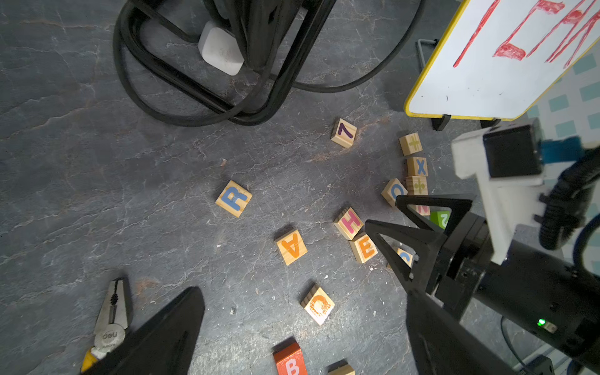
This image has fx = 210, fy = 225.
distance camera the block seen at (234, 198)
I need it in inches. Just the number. 9.2
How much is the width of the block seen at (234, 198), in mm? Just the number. 30
